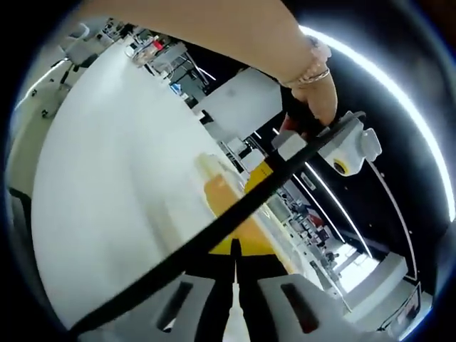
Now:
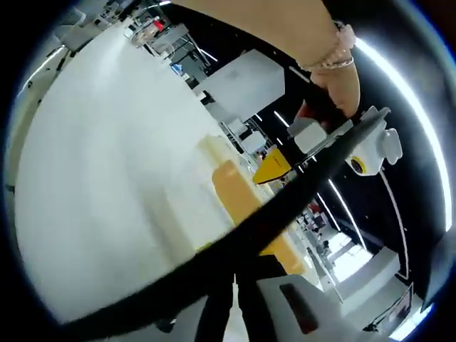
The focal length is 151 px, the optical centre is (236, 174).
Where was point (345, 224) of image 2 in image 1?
[349, 235]
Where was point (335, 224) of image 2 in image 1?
[339, 235]
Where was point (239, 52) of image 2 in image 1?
[236, 70]
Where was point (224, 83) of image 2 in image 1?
[223, 101]
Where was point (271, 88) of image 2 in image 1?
[268, 105]
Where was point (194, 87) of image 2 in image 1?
[193, 107]
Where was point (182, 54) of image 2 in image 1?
[181, 73]
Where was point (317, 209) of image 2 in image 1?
[320, 223]
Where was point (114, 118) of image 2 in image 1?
[112, 163]
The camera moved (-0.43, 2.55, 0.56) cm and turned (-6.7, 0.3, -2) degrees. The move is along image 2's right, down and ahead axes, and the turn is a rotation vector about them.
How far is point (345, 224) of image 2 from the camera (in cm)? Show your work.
In image 1: (349, 235)
Lens distortion: too large to triangulate
Depth ≈ 415.9 cm
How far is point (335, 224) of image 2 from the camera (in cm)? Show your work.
In image 1: (339, 235)
Lens distortion: too large to triangulate
Depth ≈ 432.2 cm
